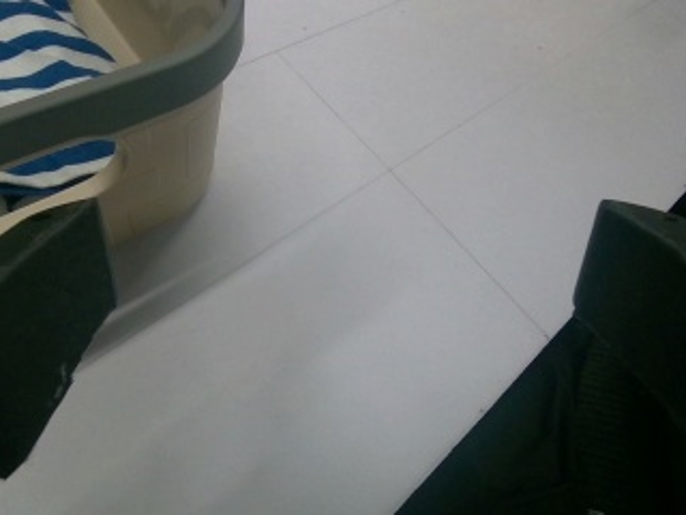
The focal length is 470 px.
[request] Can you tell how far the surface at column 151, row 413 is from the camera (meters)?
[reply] 0.156
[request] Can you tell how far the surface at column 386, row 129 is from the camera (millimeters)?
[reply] 244
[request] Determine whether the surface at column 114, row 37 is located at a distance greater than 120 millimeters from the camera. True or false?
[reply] True.
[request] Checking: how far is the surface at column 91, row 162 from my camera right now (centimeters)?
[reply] 16.5
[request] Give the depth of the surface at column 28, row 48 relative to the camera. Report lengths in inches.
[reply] 6.8
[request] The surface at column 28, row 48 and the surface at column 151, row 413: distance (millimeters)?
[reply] 148
